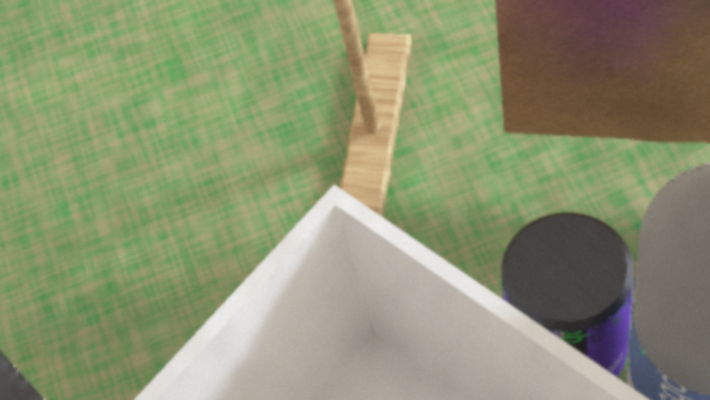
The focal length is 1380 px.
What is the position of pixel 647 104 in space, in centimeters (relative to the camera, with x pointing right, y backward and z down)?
(18.0, -84.1, -5.9)

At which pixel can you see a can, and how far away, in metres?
(573,284), 0.755 metres

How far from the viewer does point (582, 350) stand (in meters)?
0.770

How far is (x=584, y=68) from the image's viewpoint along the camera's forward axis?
82.2 cm

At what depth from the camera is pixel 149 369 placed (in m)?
0.888

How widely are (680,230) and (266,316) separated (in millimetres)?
242

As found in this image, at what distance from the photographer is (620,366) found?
0.827m

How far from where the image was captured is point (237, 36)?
1.010 meters

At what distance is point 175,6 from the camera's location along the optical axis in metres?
1.032

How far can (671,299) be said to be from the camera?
60.6 cm

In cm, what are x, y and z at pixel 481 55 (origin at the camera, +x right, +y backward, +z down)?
(9.0, -97.3, -10.3)

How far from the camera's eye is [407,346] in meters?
0.844
